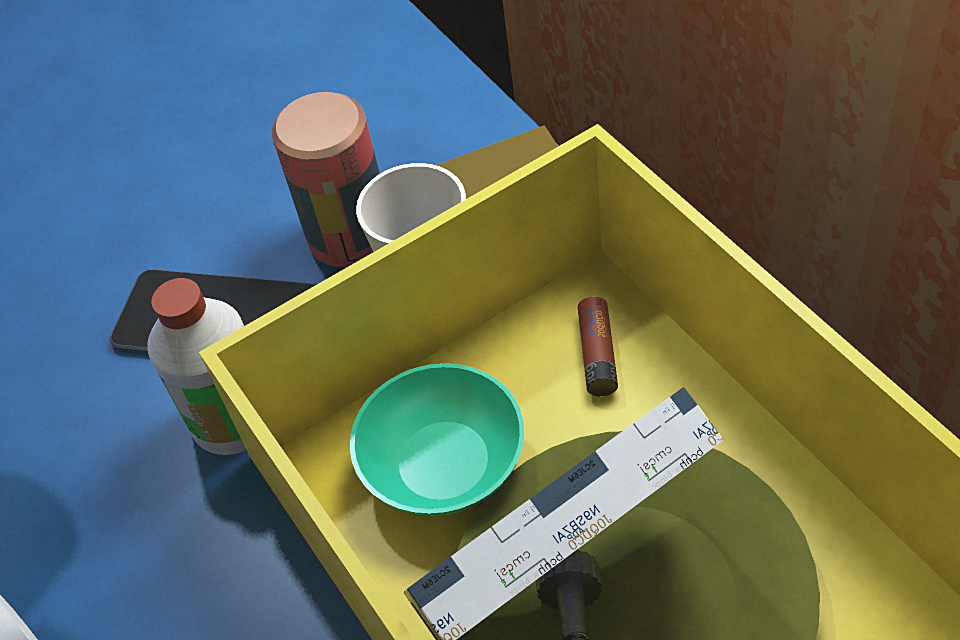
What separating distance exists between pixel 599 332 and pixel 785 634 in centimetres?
23.7

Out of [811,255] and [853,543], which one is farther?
[811,255]

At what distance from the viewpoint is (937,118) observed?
1048 millimetres

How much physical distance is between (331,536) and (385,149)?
0.430 metres

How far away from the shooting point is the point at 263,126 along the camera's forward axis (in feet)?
3.444

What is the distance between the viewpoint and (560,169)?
83.1 cm

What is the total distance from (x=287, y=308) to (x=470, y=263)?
0.136 m

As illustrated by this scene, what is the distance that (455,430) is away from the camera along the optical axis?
0.831 metres

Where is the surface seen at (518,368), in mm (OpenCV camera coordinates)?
(26, 33, 865)

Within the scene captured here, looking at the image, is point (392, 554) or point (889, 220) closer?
point (392, 554)

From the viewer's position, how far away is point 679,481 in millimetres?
785

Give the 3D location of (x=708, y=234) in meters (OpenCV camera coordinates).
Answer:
(0.139, -0.052, 0.767)

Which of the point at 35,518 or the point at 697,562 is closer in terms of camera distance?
the point at 697,562

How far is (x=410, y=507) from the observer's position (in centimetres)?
76.5

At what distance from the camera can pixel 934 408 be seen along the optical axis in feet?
4.183

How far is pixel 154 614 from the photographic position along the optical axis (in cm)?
78.5

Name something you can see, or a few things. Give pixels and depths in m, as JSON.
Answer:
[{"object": "bottle", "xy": [184, 362], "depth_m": 0.777}, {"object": "can", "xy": [327, 172], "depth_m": 0.859}]

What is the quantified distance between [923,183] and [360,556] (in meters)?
0.624
